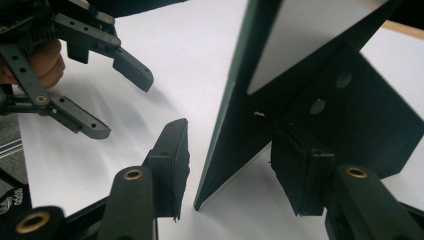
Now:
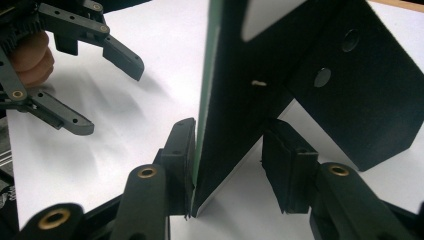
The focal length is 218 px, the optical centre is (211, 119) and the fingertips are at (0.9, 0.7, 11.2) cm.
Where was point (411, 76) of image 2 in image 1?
[401, 110]
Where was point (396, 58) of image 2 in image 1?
[386, 95]
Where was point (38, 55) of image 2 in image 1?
[51, 61]
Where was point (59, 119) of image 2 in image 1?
[78, 123]
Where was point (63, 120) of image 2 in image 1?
[82, 124]
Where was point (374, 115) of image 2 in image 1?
[365, 141]
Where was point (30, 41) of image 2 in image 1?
[44, 48]
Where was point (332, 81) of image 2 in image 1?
[326, 110]
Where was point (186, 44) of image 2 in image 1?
[194, 55]
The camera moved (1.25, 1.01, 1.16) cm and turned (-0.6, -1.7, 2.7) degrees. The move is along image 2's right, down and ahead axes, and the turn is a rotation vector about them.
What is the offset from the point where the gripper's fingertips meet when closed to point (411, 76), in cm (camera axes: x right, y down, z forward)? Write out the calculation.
Same point in image 1: (401, 110)
Lens distortion: small
Corrected for the turn = (401, 110) rotated by (0.6, 1.7, -2.7) degrees = (412, 98)
Shift in y = 98 - 76 = 22 px
Pixels from centre = 98 - 119 = -21 px
Depth = (focal length * move down - pixels from centre * move ahead) / shift = (218 * 1.01 - (-21) * 1.16) / 22 = (220.18 - (-24.36)) / 22 = 244.54 / 22 = 11.1 cm
Right of the camera = (x - centre x) * depth / focal length = (411 - 211) * 11.1 / 218 = 10.2 cm
Down from the camera = (y - centre y) * depth / focal length = (76 - 119) * 11.1 / 218 = -2.2 cm
Offset = (right, down, depth) - fingertips = (10.2, -2.2, 11.1) - (0.9, 0.7, 11.2) = (9.3, -2.9, -0.1) cm
Would closing now pinch that exact spot? no
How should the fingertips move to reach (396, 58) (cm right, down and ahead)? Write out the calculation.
Same point in image 1: (386, 95)
Lens distortion: small
Corrected for the turn = (386, 95) rotated by (0.6, 1.7, -2.7) degrees = (396, 83)
Shift in y = 83 - 58 = 25 px
Pixels from centre = 83 - 119 = -36 px
Depth = (focal length * move down - pixels from centre * move ahead) / shift = (218 * 1.01 - (-36) * 1.16) / 25 = (220.18 - (-41.76)) / 25 = 261.94 / 25 = 10.5 cm
Right of the camera = (x - centre x) * depth / focal length = (396 - 211) * 10.5 / 218 = 8.9 cm
Down from the camera = (y - centre y) * depth / focal length = (58 - 119) * 10.5 / 218 = -2.9 cm
Offset = (right, down, depth) - fingertips = (8.9, -2.9, 10.5) - (0.9, 0.7, 11.2) = (8.0, -3.6, -0.7) cm
Would closing now pinch that exact spot? no
